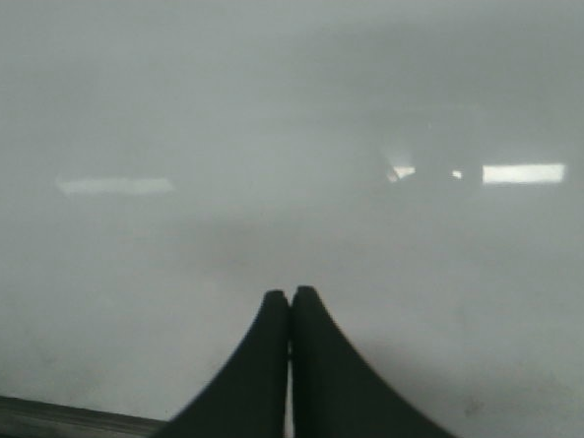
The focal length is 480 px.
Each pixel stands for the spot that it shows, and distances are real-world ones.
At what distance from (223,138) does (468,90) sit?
98 millimetres

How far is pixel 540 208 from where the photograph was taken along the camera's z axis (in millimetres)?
170

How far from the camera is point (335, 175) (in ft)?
0.624

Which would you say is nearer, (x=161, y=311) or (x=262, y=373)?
(x=262, y=373)

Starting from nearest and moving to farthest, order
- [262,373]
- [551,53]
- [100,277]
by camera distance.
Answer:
1. [262,373]
2. [551,53]
3. [100,277]

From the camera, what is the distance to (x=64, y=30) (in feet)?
0.723

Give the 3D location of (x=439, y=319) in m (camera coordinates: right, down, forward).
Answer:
(0.057, 0.039, 0.188)

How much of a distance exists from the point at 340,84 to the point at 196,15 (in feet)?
0.223

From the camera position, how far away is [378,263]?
0.191 metres

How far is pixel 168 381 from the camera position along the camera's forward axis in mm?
235

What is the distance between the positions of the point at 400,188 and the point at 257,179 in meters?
0.059

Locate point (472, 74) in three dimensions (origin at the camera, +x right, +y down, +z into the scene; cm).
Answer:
(6.3, -5.1, 16.8)

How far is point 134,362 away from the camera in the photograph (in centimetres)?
23.9

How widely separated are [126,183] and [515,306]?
0.562ft

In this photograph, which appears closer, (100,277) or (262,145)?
(262,145)

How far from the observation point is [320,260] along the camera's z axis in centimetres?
19.9

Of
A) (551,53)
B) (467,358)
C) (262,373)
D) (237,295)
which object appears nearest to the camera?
(262,373)

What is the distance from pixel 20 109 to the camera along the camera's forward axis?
0.774ft

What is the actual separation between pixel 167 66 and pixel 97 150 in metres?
0.054

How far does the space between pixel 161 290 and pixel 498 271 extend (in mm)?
146

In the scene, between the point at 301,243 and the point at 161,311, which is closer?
the point at 301,243

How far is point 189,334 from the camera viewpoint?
0.225 meters

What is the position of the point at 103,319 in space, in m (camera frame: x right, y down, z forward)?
(-0.092, 0.049, 0.240)
